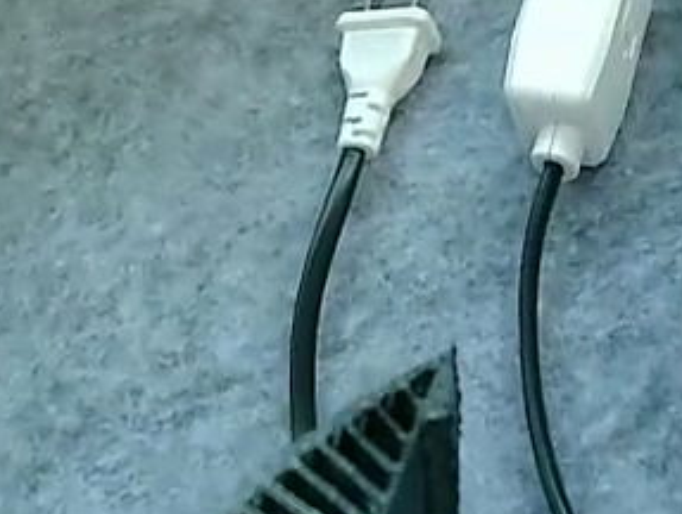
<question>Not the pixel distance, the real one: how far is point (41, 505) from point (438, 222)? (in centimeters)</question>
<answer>9.7cm.</answer>
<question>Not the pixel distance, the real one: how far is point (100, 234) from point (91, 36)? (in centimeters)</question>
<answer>6.7cm.</answer>
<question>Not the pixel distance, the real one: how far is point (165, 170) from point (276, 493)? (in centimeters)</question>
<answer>16.9cm.</answer>
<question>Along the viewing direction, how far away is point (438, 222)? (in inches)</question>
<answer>9.0in.</answer>
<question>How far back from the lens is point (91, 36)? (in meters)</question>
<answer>0.300m.</answer>
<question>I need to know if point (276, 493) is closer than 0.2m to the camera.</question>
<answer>Yep.</answer>
